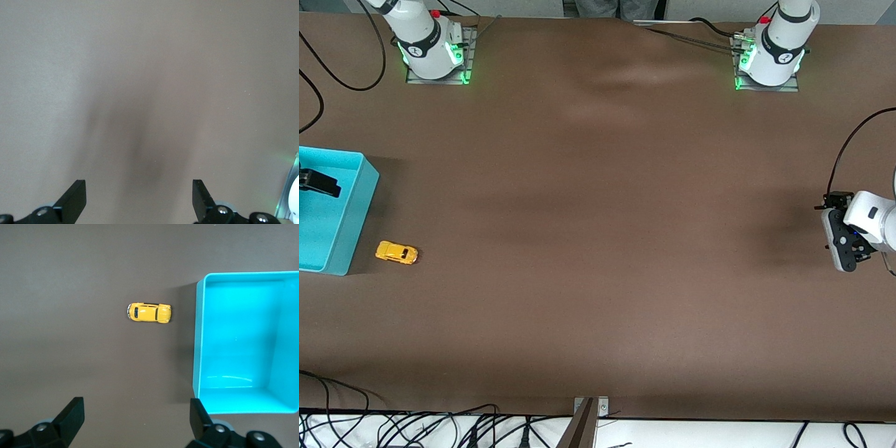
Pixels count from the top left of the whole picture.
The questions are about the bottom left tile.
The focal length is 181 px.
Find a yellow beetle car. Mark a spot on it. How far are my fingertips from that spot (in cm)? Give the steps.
Where the fingertips would meet: at (138, 402), depth: about 16.4 cm
Yellow beetle car: at (150, 312), depth: about 44.2 cm
Ahead = object depth - fingertip depth = 44.2 - 16.4 = 27.8 cm
Right of the fingertips: about 1.0 cm
Down from the fingertips: about -11.8 cm
Distance = sqrt(ahead^2 + right^2 + down^2) = sqrt(27.8^2 + 1.0^2 + (-11.8)^2) = 30.2 cm
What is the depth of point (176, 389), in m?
0.524
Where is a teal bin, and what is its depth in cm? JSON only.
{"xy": [198, 340], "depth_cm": 42.7}
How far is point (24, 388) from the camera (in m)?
0.528
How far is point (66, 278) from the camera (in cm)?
45.4
